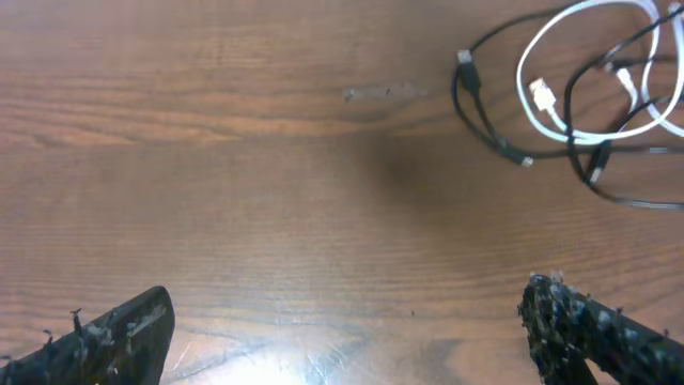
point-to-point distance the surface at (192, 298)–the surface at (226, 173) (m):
0.114
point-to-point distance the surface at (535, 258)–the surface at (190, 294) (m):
0.299
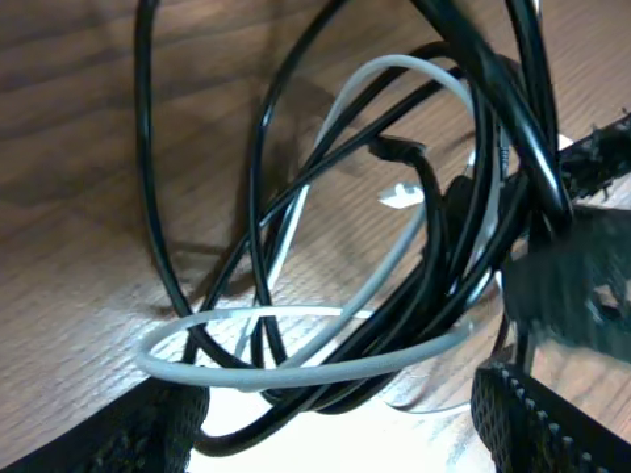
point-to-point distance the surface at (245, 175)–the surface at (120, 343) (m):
0.074
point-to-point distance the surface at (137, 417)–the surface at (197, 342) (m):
0.080
